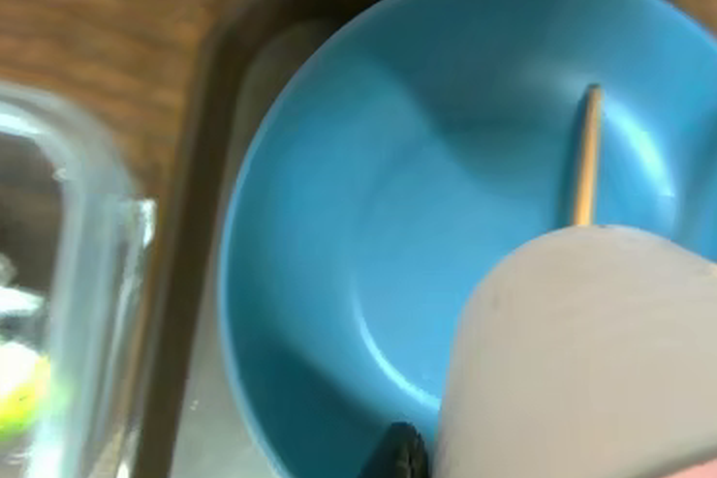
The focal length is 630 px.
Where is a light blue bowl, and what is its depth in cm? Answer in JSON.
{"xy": [407, 171], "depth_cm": 23.4}
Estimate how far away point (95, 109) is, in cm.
21.3
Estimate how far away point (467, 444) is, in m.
0.075
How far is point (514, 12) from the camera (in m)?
0.212
